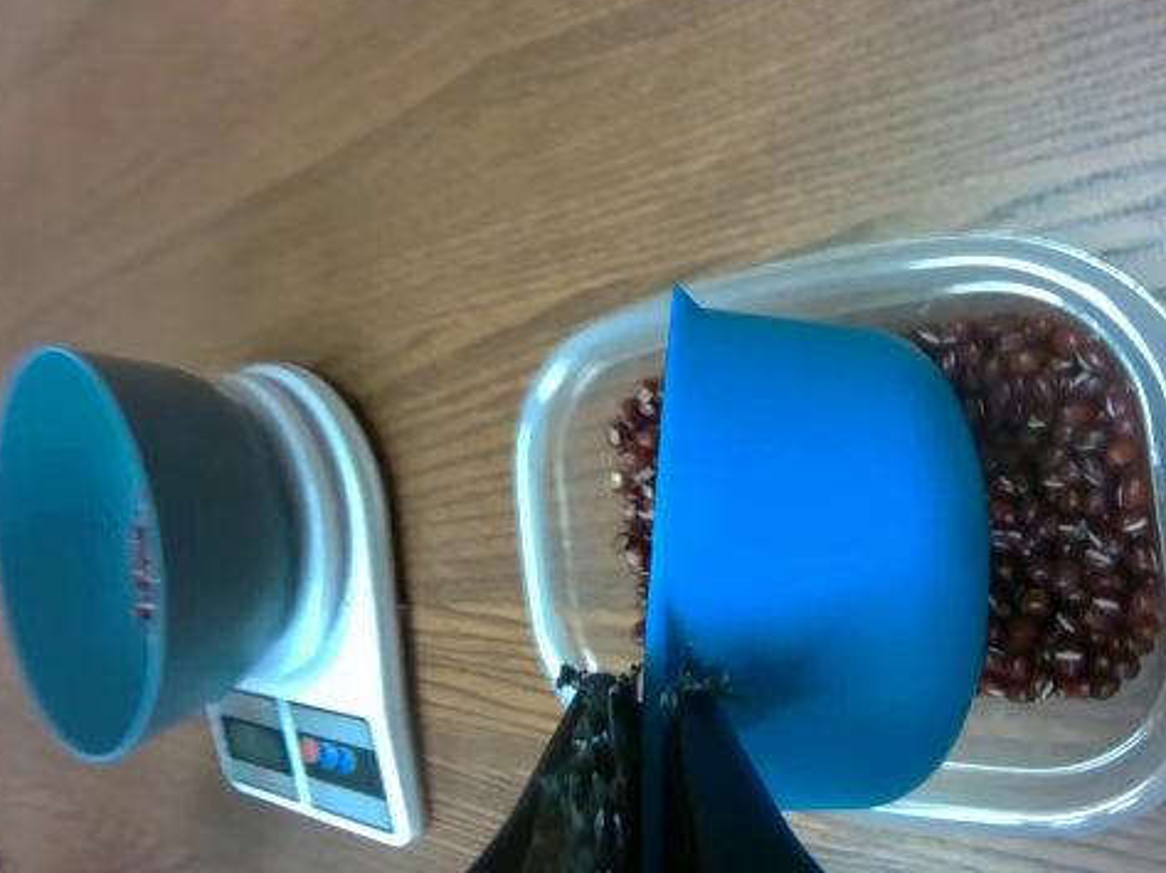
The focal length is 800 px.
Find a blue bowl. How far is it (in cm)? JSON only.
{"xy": [89, 430], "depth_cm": 37.4}
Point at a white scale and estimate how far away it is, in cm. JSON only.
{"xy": [314, 738], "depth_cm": 37.6}
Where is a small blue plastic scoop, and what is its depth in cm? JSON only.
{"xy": [817, 578], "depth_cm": 10.5}
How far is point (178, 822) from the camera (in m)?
0.50
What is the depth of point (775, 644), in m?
0.10
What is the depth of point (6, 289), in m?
0.61
